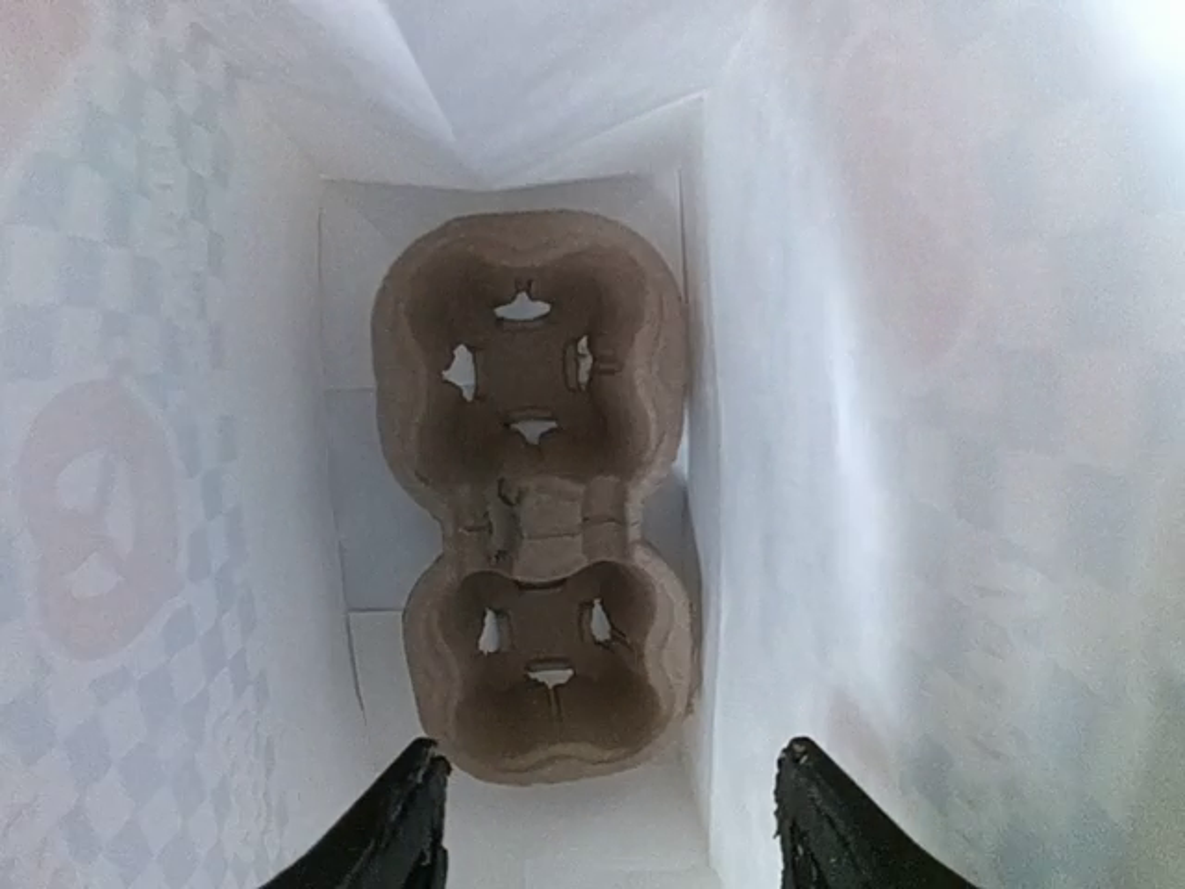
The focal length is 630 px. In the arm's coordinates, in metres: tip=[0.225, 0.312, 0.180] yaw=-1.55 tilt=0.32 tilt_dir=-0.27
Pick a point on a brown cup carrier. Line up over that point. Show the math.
Brown cup carrier: at (528, 332)
Going straight down, the gripper lands at: (574, 559)
Offset right in the image ≈ -0.015 m
Offset up in the image ≈ 0.081 m
Image right, in the arm's axes = (cos(yaw), sin(yaw)) = (cos(-1.55), sin(-1.55)) = (0.021, -1.000)
Image up, in the arm's axes = (-sin(yaw), cos(yaw)) = (1.000, 0.021)
Move = offset right · image right + offset up · image up = -0.015 · (0.021, -1.000) + 0.081 · (1.000, 0.021) = (0.081, 0.017) m
Target = tip + move = (0.225, 0.312) + (0.081, 0.017) = (0.306, 0.329) m
Length of the move = √(0.081² + 0.017²) = 0.083 m
Lined up already (within 0.02 m)? 0.083 ≥ 0.02, so no
